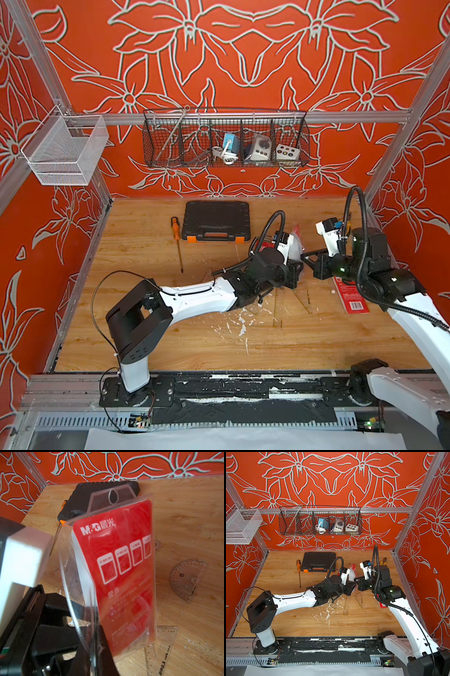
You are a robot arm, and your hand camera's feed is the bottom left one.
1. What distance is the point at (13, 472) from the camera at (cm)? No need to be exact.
59 cm, roughly.
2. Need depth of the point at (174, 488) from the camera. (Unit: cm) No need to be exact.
Around 44 cm.
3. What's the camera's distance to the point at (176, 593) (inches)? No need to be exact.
It's 12 in away.
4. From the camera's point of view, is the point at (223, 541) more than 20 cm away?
yep
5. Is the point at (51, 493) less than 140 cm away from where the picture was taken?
yep
